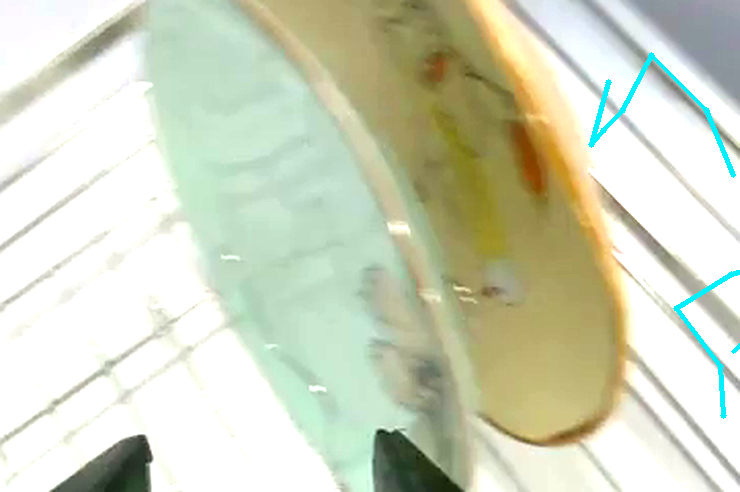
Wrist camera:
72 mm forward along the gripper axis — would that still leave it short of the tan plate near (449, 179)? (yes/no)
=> Yes.
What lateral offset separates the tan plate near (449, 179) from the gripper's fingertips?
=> Close to 57 mm to the right.
